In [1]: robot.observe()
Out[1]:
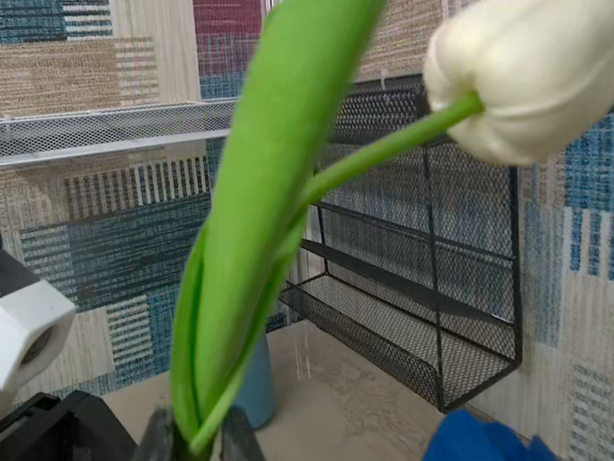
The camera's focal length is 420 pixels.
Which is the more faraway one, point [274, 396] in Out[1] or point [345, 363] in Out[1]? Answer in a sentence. The farther one is point [345, 363] in Out[1].
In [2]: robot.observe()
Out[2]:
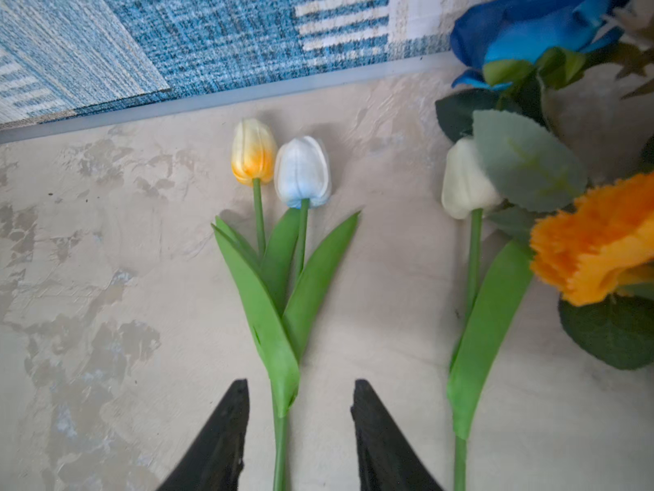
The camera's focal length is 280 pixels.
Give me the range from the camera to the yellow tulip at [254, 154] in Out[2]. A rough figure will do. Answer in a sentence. It's 0.18 metres away.
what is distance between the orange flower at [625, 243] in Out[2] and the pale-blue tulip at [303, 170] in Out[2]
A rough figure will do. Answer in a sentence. That's roughly 0.13 metres.
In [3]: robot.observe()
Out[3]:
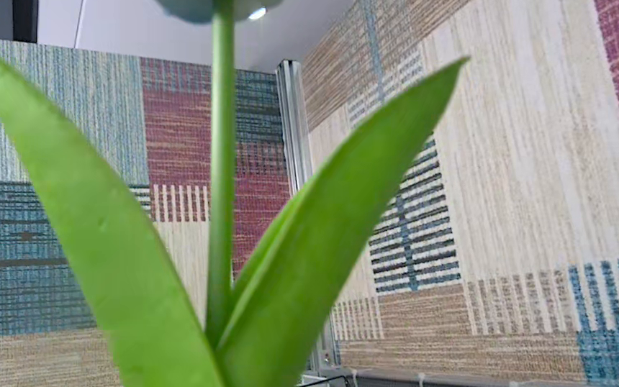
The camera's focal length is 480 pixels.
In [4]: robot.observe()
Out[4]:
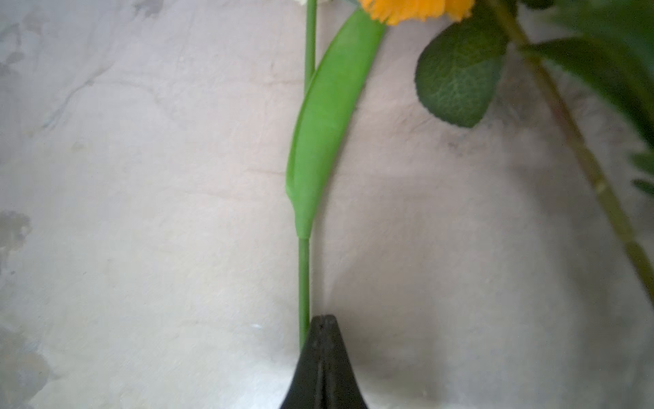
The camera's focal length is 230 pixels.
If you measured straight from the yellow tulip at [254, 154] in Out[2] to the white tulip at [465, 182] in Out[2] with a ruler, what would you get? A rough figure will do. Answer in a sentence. That's roughly 0.12 metres.
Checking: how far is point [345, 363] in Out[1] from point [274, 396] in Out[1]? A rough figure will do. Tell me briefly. 0.15 metres or so.
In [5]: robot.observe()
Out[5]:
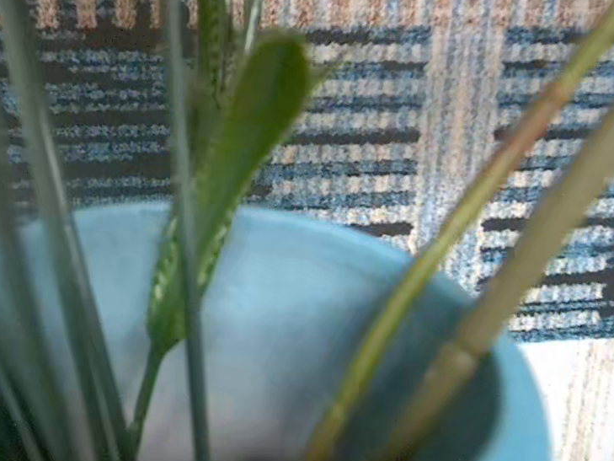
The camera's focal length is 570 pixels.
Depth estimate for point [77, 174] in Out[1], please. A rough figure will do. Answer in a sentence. Point [77, 174] in Out[1] sits about 0.59 metres away.
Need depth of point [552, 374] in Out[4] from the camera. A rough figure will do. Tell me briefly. 0.08 metres or so.
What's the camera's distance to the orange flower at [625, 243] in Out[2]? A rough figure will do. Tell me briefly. Depth: 0.09 metres.
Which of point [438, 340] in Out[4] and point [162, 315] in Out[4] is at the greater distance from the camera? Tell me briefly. Farther: point [162, 315] in Out[4]
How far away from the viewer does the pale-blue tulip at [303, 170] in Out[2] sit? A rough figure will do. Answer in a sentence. It's about 0.16 metres away.
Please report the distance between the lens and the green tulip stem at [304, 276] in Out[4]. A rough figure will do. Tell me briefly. 0.10 metres, roughly.
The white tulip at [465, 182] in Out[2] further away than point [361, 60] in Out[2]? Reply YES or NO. NO
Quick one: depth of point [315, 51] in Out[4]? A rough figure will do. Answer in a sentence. Its depth is about 0.12 metres.
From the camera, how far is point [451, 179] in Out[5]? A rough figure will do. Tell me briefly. Depth: 0.28 metres.
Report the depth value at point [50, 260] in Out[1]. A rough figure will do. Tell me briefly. Roughly 0.59 metres.
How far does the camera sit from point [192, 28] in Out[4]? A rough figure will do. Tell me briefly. 0.13 metres or so.
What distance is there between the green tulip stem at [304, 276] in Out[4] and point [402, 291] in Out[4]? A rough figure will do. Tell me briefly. Approximately 0.04 metres.
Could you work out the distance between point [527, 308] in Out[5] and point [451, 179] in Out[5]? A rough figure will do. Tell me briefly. Roughly 0.08 metres in a straight line.
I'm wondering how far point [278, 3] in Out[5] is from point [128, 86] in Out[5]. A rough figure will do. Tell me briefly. Approximately 0.07 metres.
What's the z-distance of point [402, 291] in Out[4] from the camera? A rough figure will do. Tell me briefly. Roughly 0.10 metres.
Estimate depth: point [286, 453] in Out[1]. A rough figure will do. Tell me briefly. About 0.52 metres.
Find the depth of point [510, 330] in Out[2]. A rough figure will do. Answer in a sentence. The camera is 0.16 metres from point [510, 330] in Out[2].
